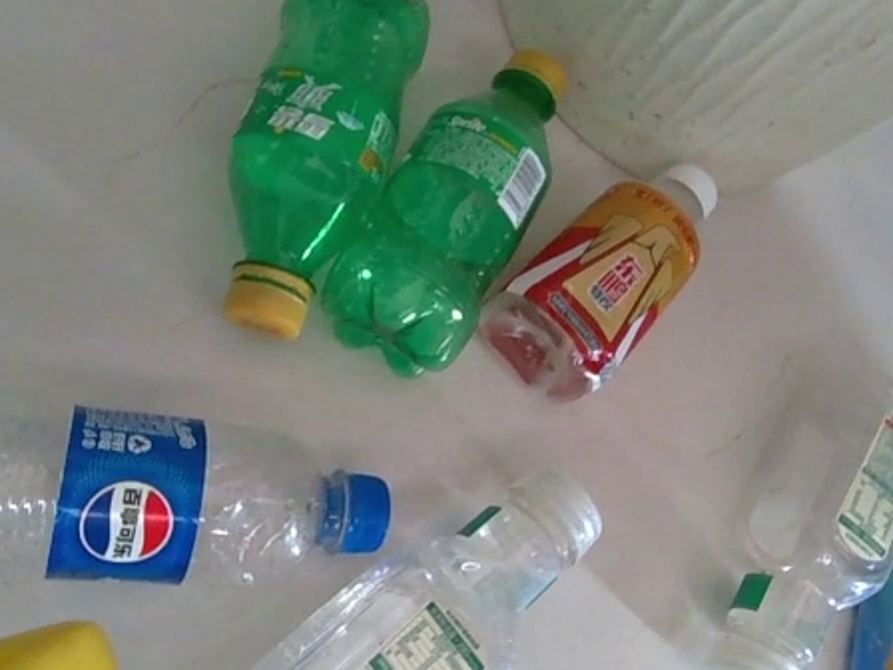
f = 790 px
Q: The gripper should back off from the Pepsi bottle at (10, 489); which way should it move sideways?
A: right
Q: in the frame, does the Pepsi bottle at (10, 489) sit left or right of the yellow cap at (268, 300)?
A: left
